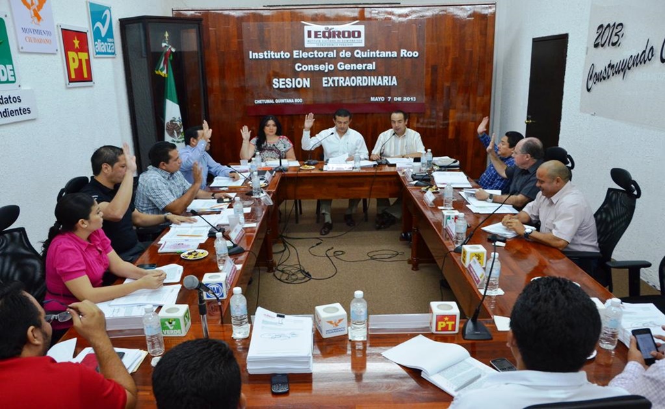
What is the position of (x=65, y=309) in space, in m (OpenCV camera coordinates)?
(-1.10, 0.43, 1.97)

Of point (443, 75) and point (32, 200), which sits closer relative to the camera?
point (32, 200)

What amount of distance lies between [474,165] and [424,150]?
120 cm

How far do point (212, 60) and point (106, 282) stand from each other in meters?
3.85

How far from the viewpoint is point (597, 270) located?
261cm

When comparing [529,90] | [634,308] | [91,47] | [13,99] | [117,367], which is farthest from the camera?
[529,90]

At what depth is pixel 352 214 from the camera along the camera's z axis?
5.06m

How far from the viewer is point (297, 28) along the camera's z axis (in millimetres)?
5566

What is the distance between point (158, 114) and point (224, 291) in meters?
3.59

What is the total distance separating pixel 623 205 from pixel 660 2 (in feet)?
5.55

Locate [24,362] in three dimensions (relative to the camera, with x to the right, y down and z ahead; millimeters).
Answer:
(-724, 372, 1130)

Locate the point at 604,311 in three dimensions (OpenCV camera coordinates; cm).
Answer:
(89, 35, 158)

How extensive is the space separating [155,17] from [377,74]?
8.19ft

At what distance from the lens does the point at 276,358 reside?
4.72 ft

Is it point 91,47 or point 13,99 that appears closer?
point 13,99

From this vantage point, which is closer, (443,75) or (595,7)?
(595,7)

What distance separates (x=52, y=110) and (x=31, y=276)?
1.81 metres

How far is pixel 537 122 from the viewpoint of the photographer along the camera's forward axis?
5258 mm

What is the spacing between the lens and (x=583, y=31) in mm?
4305

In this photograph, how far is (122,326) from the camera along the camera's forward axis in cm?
173

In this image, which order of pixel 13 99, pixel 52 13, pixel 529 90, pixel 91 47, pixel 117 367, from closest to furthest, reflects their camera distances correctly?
1. pixel 117 367
2. pixel 13 99
3. pixel 52 13
4. pixel 91 47
5. pixel 529 90

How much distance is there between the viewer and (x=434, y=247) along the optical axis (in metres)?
3.06

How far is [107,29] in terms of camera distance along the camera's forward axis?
14.8 feet
